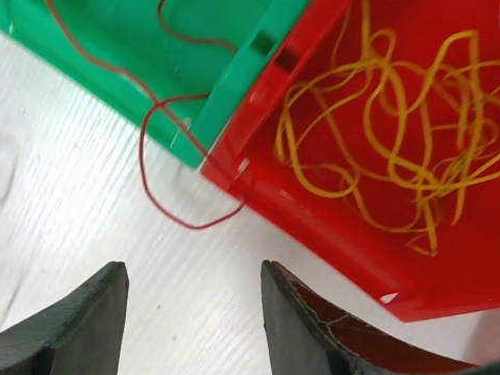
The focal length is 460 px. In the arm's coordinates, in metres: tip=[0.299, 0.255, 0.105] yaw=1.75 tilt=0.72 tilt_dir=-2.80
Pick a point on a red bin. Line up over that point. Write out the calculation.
Red bin: pixel (488, 269)
Spot straight below the gripper: (218, 216)
Offset right in the picture ~ 0.111 m
Offset up in the picture ~ -0.008 m
Picture right, in the arm's axes = (cos(yaw), sin(yaw)) = (cos(1.75), sin(1.75)) = (-0.178, 0.984)
Picture up, in the arm's axes = (-sin(yaw), cos(yaw)) = (-0.984, -0.178)
Move = offset right * picture right + offset up * picture up = 0.111 * (-0.178, 0.984) + (-0.008) * (-0.984, -0.178) = (-0.012, 0.111) m
Target = tip + move = (0.299, 0.255) + (-0.012, 0.111) = (0.287, 0.366) m
Distance to move = sqrt((-0.012)**2 + 0.111**2) = 0.112 m
Lined up before the move (within 0.02 m)? 0.112 >= 0.02, so no
